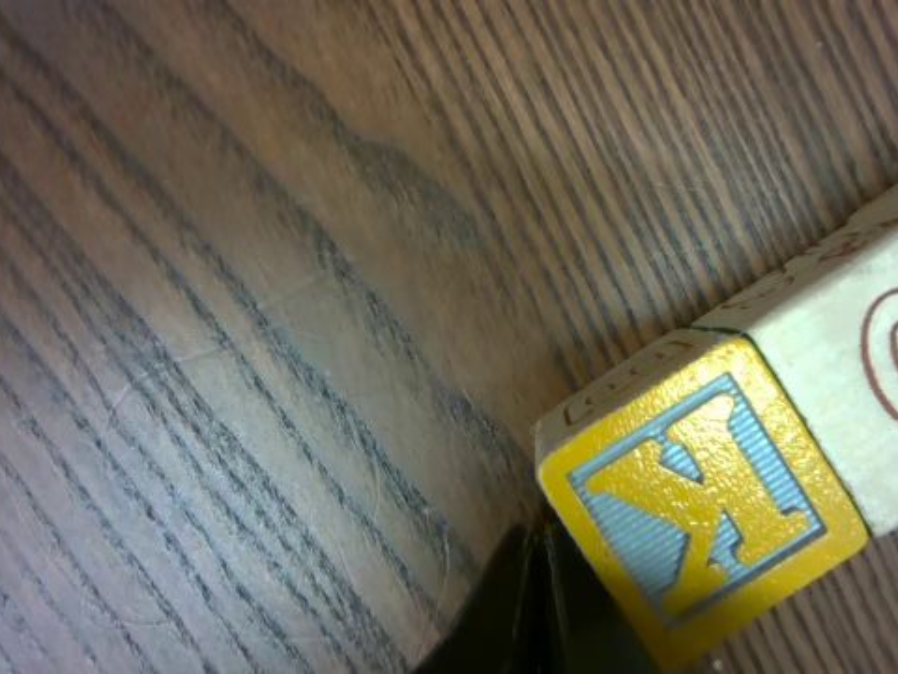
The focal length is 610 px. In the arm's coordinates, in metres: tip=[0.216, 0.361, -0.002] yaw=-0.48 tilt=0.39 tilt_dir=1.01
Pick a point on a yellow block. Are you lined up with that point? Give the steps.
Yellow block: at (695, 489)
Where the gripper would land: (534, 540)
Offset right in the picture ≈ 0.019 m
Offset up in the picture ≈ 0.016 m
Picture right, in the arm's axes = (cos(yaw), sin(yaw)) = (cos(-0.48), sin(-0.48)) = (0.887, -0.462)
Picture up, in the arm's axes = (-sin(yaw), cos(yaw)) = (0.462, 0.887)
Move = offset right × picture right + offset up × picture up = 0.019 × (0.887, -0.462) + 0.016 × (0.462, 0.887) = (0.024, 0.005) m
Target = tip + move = (0.216, 0.361) + (0.024, 0.005) = (0.240, 0.366) m
Distance to move = √(0.024² + 0.005²) = 0.025 m
Lined up (within 0.02 m)? 0.025 ≥ 0.02, so no
